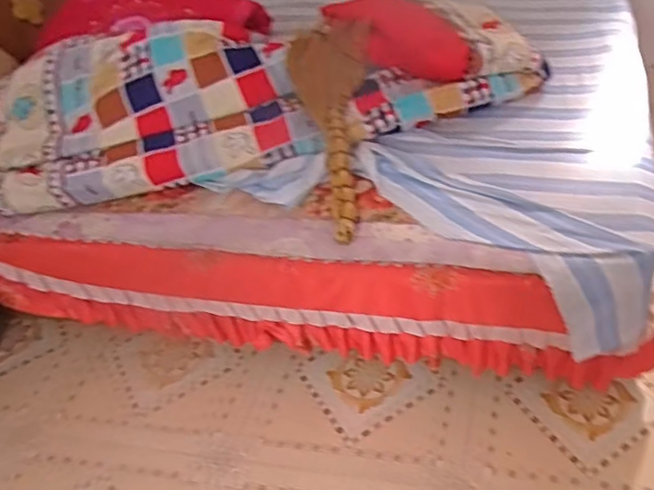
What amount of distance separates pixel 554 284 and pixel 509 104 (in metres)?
0.66

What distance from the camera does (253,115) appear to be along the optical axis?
160.4cm

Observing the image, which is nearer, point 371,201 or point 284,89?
point 371,201

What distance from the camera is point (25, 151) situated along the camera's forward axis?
5.513 feet

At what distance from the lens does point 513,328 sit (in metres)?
1.24

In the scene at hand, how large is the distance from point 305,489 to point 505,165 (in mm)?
910

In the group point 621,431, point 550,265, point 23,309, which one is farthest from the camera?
point 23,309

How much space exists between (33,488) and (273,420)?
1.875ft

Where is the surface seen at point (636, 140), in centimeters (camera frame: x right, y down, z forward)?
(77.5, -26.5, 137.3)

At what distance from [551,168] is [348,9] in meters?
0.85

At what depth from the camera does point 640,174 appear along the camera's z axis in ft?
4.19

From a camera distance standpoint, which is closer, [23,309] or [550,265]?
[550,265]

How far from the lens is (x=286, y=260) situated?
4.421ft

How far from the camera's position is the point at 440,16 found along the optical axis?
1.66 meters

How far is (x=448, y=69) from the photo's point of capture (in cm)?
158.4

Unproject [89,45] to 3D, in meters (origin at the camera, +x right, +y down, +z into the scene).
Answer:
(-0.631, -0.547, 1.793)

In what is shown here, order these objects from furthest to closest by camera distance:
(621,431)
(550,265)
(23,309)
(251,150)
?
(23,309) > (251,150) > (621,431) > (550,265)

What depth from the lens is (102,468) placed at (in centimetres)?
152.8

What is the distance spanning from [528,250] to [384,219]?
344mm

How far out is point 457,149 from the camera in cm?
146.1

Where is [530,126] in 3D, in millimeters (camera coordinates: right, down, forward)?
(545, -316, 1508)

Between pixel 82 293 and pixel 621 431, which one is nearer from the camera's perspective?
pixel 621 431

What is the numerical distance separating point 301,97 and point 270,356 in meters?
0.71
